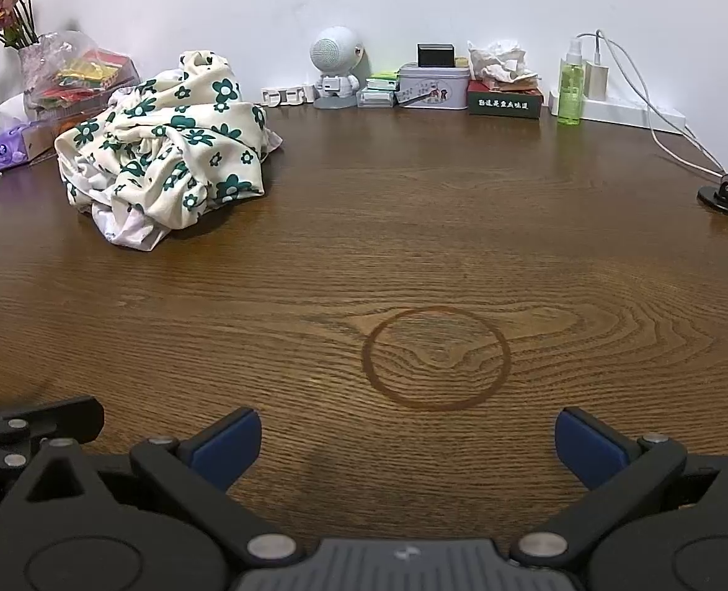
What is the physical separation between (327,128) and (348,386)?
1.469ft

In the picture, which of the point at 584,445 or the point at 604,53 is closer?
the point at 584,445

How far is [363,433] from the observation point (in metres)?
0.194

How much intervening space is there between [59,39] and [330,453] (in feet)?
3.164

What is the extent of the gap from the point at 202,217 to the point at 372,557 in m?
0.377

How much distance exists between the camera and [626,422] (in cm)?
18.0

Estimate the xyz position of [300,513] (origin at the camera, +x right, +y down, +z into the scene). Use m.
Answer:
(-0.026, 0.085, 0.166)

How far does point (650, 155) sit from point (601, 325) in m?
0.365

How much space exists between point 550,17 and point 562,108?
159mm

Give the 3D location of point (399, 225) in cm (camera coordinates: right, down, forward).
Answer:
(2.6, -5.3, 34.4)

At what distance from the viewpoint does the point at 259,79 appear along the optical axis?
0.752 meters

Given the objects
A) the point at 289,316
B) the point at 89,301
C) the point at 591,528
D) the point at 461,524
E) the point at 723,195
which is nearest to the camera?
the point at 591,528

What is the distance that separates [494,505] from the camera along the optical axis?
0.159m

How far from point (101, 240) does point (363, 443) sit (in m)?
0.330

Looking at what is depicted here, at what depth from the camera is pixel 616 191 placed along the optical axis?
14.95 inches

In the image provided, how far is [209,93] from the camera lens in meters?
0.379

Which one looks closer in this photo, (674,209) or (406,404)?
(406,404)

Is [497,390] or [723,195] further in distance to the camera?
[723,195]

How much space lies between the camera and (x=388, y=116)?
1.989 ft

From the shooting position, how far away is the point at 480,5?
58.4 cm

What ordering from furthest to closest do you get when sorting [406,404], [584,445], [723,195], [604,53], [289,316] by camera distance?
[604,53] → [723,195] → [289,316] → [406,404] → [584,445]

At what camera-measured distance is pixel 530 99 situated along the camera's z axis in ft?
1.856

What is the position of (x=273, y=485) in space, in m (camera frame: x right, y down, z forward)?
(-0.039, 0.078, 0.176)
